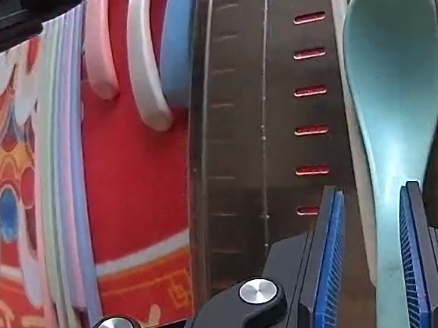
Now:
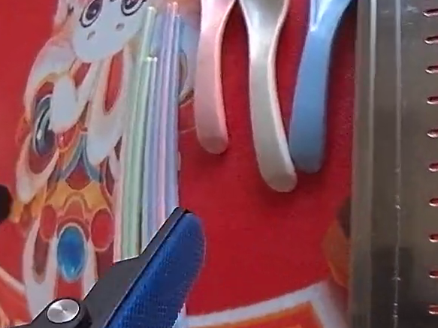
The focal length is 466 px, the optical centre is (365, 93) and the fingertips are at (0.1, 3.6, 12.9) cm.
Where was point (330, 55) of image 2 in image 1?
out of view
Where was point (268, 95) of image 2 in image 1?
[141, 35]
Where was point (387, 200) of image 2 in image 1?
[243, 130]
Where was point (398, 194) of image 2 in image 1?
[263, 124]
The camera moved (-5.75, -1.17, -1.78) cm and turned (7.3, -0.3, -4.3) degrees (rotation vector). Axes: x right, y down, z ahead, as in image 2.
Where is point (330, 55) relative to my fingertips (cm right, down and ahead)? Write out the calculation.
In image 1: out of view, so can't triangulate
Estimated depth ≈ 24.4 cm
Right of the camera = (x - centre x) * depth / focal length = (330 - 365) * 24.4 / 466 = -1.8 cm
Down from the camera = (y - centre y) * depth / focal length = (55 - 93) * 24.4 / 466 = -2.0 cm
From the fingertips = (right, down, depth) - fingertips = (-1.8, -2.0, 24.4) - (0.1, 3.6, 12.9) = (-1.9, -5.6, 11.5) cm
Between the fingers? no
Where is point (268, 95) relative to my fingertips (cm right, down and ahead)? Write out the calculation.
In image 1: (141, 35)
Lens distortion: too large to triangulate
Estimated depth ≈ 22.3 cm
Right of the camera = (x - centre x) * depth / focal length = (268 - 365) * 22.3 / 466 = -4.6 cm
Down from the camera = (y - centre y) * depth / focal length = (95 - 93) * 22.3 / 466 = 0.1 cm
From the fingertips = (right, down, depth) - fingertips = (-4.6, 0.1, 22.3) - (0.1, 3.6, 12.9) = (-4.7, -3.5, 9.4) cm
Between the fingers? no
